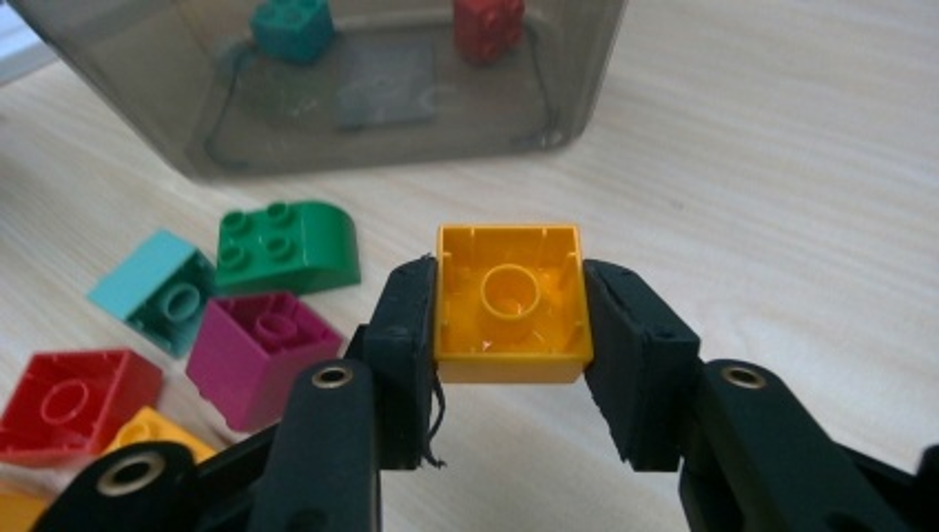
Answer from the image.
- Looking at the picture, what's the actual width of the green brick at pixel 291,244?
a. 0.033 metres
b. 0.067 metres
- a.
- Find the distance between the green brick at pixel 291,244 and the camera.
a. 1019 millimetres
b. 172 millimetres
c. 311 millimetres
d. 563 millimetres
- b.
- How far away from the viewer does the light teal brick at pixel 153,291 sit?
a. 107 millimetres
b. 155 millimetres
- b.
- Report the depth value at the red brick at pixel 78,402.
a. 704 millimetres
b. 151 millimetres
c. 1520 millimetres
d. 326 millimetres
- b.
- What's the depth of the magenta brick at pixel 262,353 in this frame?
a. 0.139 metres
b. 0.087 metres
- a.
